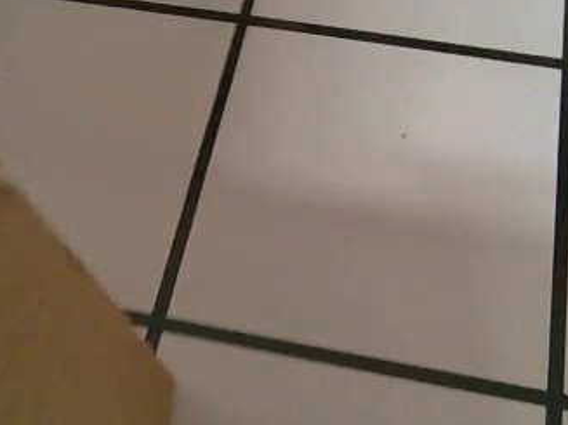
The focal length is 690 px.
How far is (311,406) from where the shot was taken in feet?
0.54

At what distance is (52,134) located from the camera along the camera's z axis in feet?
0.66

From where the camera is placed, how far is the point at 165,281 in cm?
18.0

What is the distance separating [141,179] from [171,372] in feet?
0.19

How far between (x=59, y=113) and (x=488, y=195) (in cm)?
12.6

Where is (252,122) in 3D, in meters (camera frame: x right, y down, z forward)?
(-0.009, -0.026, 0.200)

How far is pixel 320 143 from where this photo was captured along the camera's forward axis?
19.7 cm

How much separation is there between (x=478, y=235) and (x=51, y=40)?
5.62 inches

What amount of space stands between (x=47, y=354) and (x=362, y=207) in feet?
0.38

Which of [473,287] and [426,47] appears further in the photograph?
[426,47]

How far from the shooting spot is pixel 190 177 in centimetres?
19.3

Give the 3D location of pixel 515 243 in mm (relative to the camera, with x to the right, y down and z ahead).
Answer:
(61, 8, 182)

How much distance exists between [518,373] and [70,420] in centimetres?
11.3

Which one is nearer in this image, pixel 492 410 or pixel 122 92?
pixel 492 410

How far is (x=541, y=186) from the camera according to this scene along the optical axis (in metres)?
0.19

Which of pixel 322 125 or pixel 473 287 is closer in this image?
pixel 473 287

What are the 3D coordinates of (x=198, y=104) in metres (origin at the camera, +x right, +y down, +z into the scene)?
(-0.025, -0.032, 0.204)

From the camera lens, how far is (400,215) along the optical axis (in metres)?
0.19

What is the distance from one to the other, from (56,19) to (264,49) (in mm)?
69

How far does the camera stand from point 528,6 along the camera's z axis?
215mm

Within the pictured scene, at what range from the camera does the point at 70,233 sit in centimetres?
18.7
